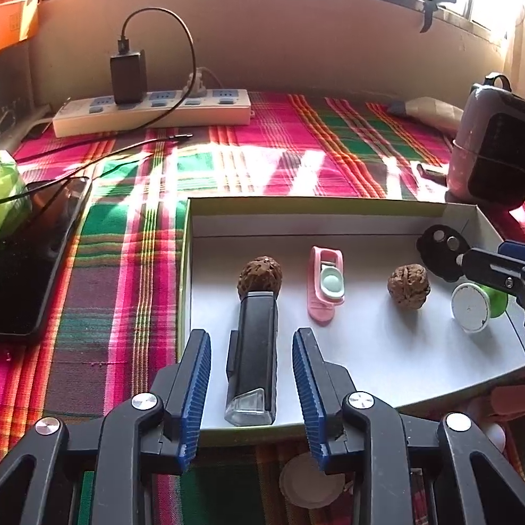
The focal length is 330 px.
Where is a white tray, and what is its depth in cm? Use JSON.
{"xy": [357, 223], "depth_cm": 23.6}
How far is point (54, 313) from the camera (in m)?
0.179
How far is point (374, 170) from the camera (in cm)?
32.2
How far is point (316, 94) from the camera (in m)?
0.515
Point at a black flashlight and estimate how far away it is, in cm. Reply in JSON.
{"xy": [254, 351], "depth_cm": 14.5}
